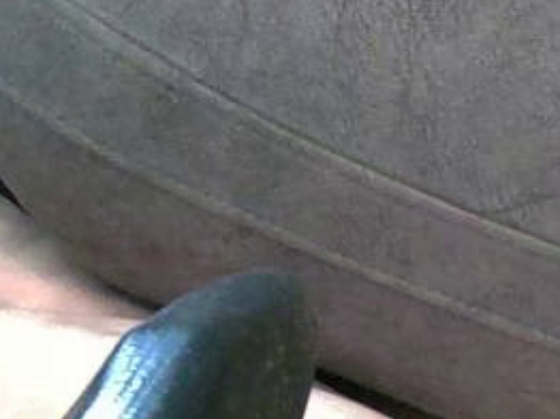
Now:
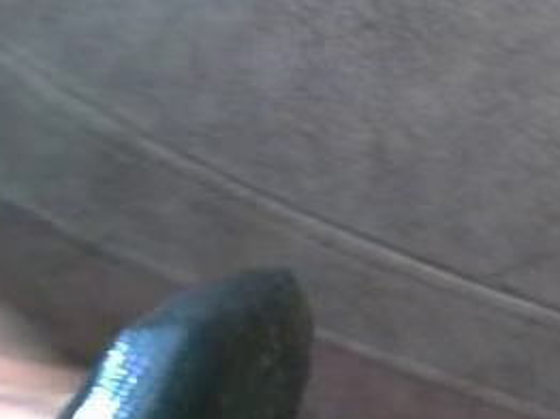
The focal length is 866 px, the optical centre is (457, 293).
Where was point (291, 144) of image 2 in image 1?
[326, 90]
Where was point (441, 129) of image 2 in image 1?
[459, 81]
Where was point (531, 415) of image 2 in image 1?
[529, 340]
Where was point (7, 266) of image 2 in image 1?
[60, 196]
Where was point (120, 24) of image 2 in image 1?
out of view
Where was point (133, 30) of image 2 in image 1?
out of view
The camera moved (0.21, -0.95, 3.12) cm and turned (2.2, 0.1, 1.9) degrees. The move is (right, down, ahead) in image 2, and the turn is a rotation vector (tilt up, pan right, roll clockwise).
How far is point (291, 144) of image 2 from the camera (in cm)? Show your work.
In image 1: (326, 90)
Lens distortion: small
Without the rotation = (326, 90) rotated by (-2.2, -0.1, -1.9) degrees = (319, 129)
Parallax in x = 319 − 291 = 28 px
Pixels from centre = 319 − 457 = -138 px
Depth = (focal length × move right − pixels from centre × move ahead) / parallax = (866 × 0.21 − (-138) × 3.12) / 28 = (181.86 − (-430.56)) / 28 = 612.42 / 28 = 21.9 cm
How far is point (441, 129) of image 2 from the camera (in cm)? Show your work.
In image 1: (459, 81)
Lens distortion: small
Without the rotation = (459, 81) rotated by (-2.2, -0.1, -1.9) degrees = (451, 116)
Parallax in y = 116 − 129 = -13 px
Pixels from centre = 116 − 293 = -177 px
Depth = (focal length × move down − pixels from centre × move ahead) / parallax = (866 × (-0.95) − (-177) × 3.12) / (-13) = (-822.7 − (-552.24)) / (-13) = -270.46 / (-13) = 20.8 cm
